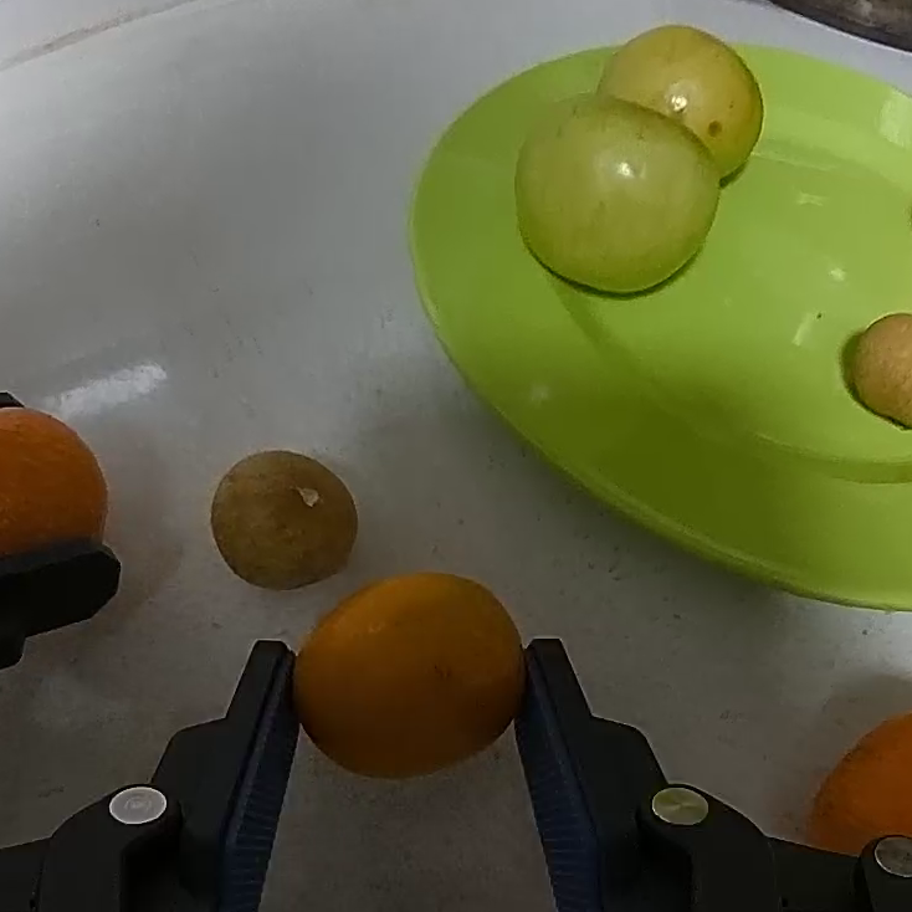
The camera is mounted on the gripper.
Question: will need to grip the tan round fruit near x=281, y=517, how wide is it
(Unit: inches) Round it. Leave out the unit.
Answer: 1

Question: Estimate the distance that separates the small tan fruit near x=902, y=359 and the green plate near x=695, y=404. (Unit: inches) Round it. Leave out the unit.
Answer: 2

